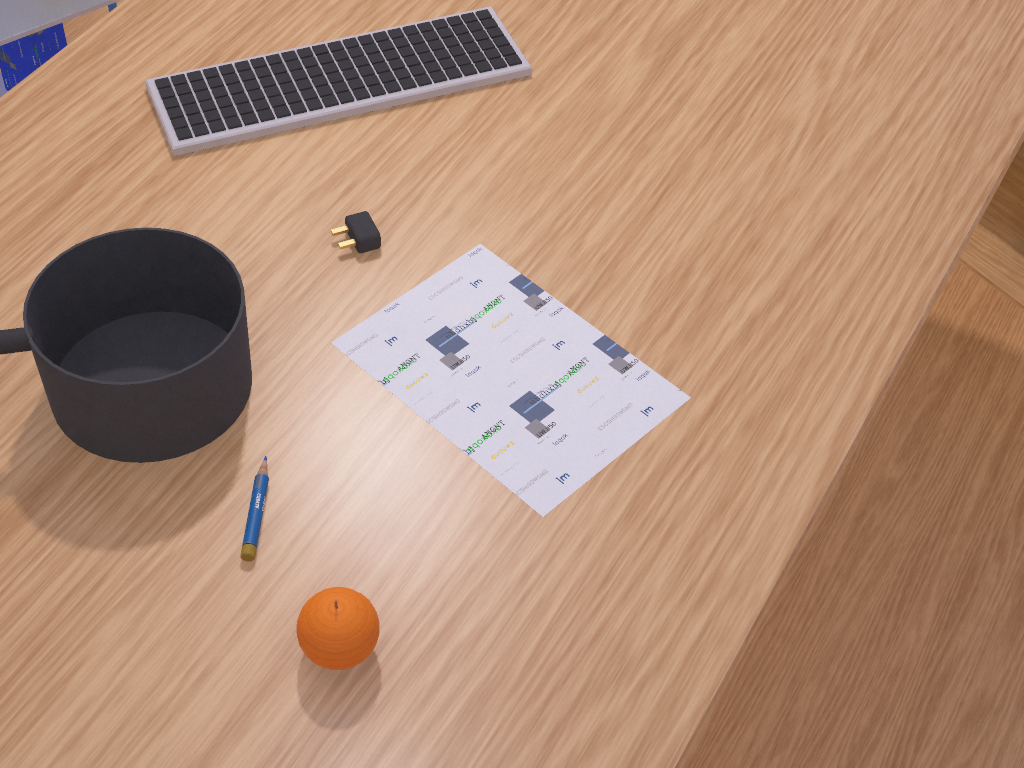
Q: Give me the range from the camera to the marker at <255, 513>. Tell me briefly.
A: Estimated at 1.39 m.
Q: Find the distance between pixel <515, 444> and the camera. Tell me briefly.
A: That's 1.47 m.
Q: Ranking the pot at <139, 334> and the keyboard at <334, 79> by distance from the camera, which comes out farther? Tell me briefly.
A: Farther: the keyboard
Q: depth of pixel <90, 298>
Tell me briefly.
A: About 1.51 m from the camera.
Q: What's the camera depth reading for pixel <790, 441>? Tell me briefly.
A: It's 1.49 m away.
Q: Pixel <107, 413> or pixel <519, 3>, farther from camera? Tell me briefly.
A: Pixel <519, 3>, I'd say.
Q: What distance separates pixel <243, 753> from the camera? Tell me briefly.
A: It's roughly 1.25 m from the lens.
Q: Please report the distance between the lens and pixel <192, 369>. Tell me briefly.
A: Roughly 1.37 m from the viewpoint.
